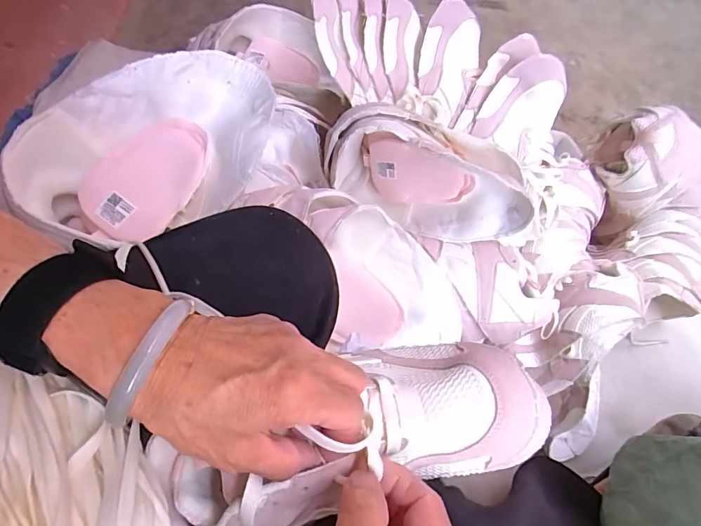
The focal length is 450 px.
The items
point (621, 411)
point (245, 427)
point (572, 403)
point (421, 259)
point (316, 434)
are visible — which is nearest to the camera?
point (245, 427)

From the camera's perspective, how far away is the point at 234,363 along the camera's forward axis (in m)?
0.206

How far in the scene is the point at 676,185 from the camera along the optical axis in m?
0.651

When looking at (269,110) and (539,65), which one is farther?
(539,65)

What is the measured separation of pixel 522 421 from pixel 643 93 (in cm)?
101.5

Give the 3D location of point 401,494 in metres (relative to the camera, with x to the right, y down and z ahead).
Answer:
(0.025, 0.116, 0.223)

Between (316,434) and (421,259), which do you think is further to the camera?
(421,259)

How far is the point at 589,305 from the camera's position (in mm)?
584

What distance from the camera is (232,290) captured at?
0.992 ft

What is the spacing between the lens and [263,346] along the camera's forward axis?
215mm

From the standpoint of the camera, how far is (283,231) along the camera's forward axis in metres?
0.319

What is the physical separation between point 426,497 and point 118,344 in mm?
161

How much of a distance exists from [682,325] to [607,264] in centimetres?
20.4

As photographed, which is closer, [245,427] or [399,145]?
[245,427]

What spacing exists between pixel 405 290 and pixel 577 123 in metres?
0.796

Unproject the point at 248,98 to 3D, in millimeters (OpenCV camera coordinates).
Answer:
(-94, -151, 412)

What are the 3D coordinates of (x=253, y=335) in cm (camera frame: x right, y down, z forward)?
(-4.8, 3.6, 22.1)

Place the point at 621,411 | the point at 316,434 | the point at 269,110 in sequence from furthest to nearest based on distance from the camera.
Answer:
the point at 621,411 → the point at 269,110 → the point at 316,434

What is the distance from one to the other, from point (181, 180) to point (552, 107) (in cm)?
44.1

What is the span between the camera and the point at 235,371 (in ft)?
0.667

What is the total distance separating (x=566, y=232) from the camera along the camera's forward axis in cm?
64.8

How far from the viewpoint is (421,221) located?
55.2 centimetres

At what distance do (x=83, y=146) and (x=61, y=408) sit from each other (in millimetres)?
251
